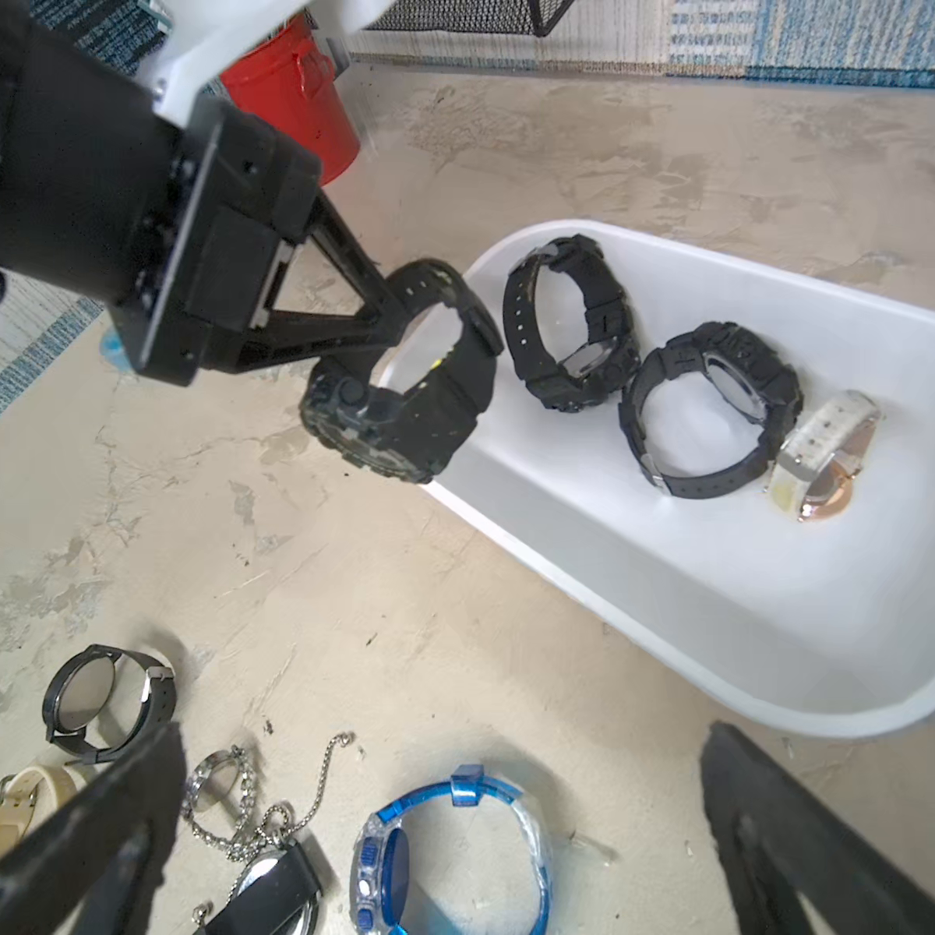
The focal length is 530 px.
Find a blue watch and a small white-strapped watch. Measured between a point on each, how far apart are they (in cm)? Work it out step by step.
Blue watch: at (378, 878), depth: about 19.9 cm
Small white-strapped watch: at (820, 462), depth: about 20.6 cm
Difference in the image plane: about 22.7 cm
Depth difference = 20.6 - 19.9 = 0.7 cm
Total distance = sqrt(difference in the image plane^2 + depth difference^2) = sqrt(22.7^2 + 0.7^2) = 22.7 cm
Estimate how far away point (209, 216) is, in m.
0.128
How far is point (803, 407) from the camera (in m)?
0.240
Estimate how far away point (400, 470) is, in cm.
19.6
